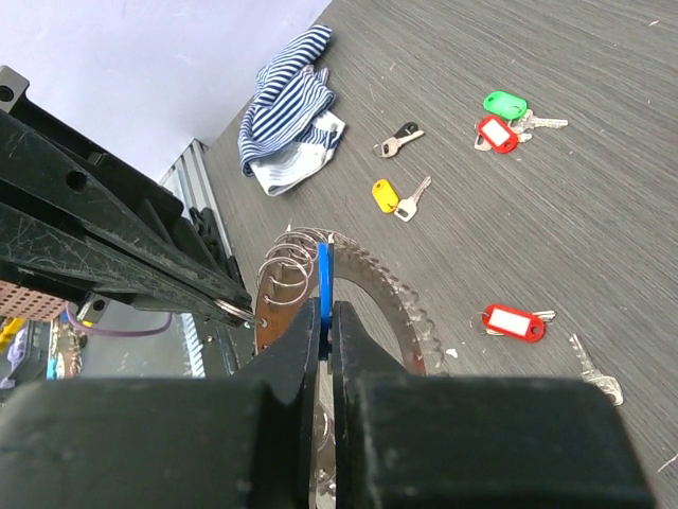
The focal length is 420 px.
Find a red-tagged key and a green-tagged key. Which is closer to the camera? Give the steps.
Red-tagged key: at (523, 326), depth ≈ 32.3 cm
Green-tagged key: at (500, 103), depth ≈ 40.6 cm
Depths: 32.3 < 40.6
Closer: red-tagged key
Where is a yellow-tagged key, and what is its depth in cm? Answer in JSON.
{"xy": [385, 195], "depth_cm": 45.9}
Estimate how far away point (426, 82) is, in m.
0.483
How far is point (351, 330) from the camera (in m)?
0.111
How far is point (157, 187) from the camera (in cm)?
21.2
